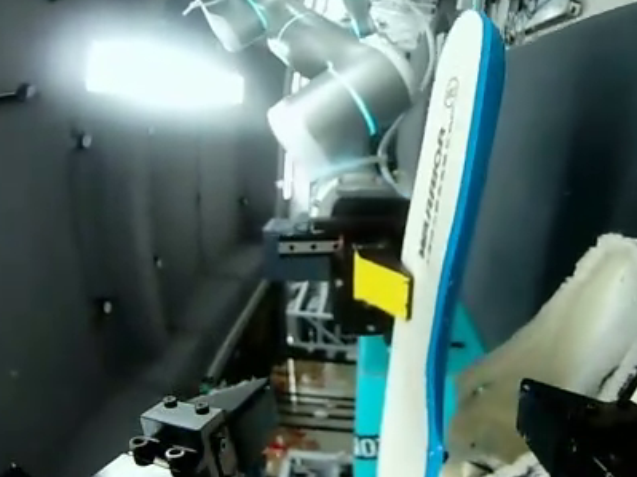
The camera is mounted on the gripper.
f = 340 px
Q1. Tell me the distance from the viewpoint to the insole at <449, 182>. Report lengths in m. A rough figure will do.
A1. Its depth is about 0.1 metres.

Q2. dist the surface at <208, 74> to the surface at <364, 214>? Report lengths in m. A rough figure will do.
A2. roughly 3.2 metres

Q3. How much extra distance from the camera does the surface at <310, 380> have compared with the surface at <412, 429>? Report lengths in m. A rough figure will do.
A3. The gap is 4.3 metres.

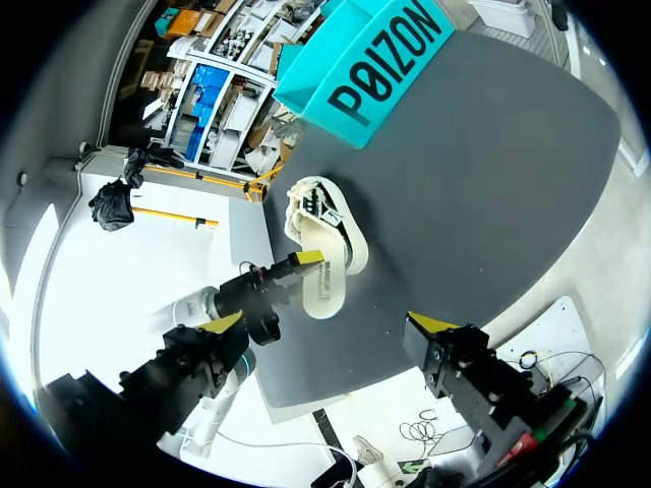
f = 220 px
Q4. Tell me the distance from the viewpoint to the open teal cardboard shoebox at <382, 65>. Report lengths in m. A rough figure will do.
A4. Its depth is about 0.3 metres.

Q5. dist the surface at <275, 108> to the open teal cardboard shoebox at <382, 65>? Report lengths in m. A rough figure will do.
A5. roughly 2.3 metres

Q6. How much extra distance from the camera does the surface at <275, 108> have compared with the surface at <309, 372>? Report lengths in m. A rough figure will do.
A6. The gap is 1.6 metres.

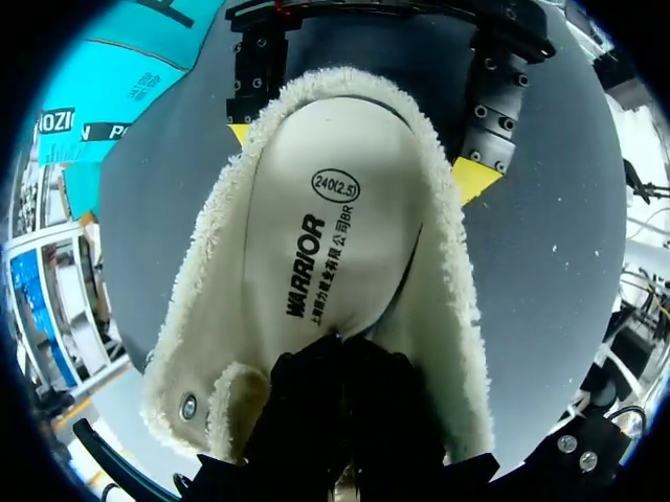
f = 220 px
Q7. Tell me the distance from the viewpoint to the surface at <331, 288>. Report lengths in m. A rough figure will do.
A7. Its depth is about 0.1 metres.

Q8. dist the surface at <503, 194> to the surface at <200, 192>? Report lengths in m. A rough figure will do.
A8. roughly 0.2 metres

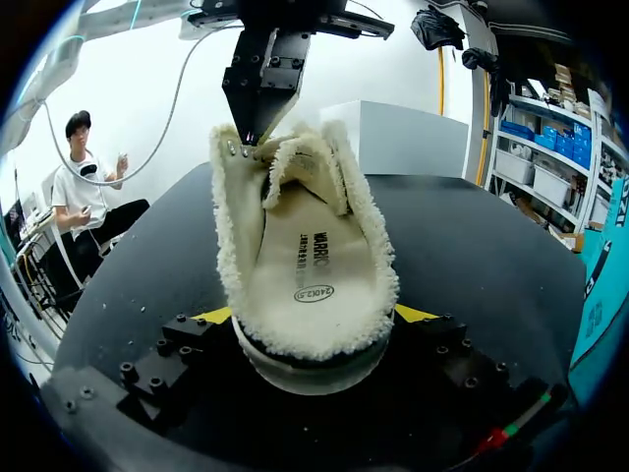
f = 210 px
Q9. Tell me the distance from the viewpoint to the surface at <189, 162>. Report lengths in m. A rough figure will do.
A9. Its depth is about 1.3 metres.

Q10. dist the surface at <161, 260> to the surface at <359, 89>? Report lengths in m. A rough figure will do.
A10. roughly 1.6 metres

